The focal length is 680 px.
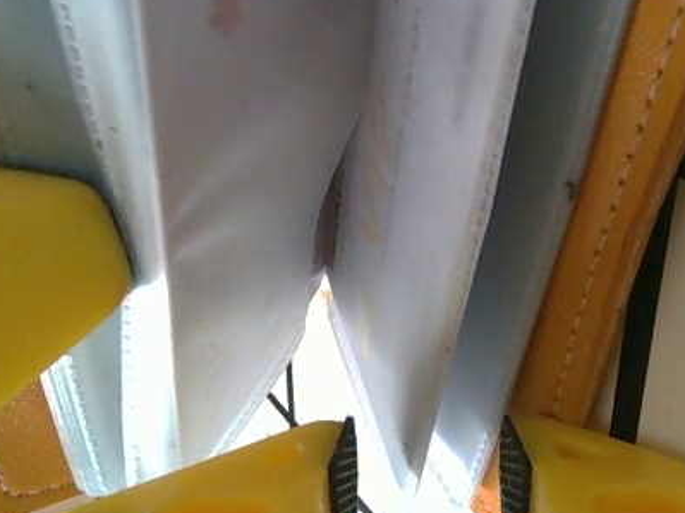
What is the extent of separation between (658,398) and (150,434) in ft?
0.227

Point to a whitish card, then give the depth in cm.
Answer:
(442,127), 7.5 cm

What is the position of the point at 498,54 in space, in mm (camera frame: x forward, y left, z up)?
(63, -15, 19)

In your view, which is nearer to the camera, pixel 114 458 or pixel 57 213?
pixel 57 213

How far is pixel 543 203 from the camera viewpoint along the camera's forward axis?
0.245ft

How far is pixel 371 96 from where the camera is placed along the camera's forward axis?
90 millimetres

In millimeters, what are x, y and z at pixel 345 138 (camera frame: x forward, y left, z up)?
(97, -1, 17)

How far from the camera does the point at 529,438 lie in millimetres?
81

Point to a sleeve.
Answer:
(553, 42)

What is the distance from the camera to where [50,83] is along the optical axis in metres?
0.071

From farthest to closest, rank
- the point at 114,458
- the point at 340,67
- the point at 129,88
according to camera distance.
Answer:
1. the point at 114,458
2. the point at 340,67
3. the point at 129,88

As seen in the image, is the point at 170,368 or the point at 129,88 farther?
the point at 170,368

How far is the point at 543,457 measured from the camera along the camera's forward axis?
0.076 meters

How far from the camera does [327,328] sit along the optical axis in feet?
0.509

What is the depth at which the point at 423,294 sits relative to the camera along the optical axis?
0.284ft

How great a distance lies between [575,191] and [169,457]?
69mm

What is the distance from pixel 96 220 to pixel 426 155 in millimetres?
37

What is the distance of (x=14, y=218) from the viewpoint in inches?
2.79

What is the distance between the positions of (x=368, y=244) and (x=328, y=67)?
27mm
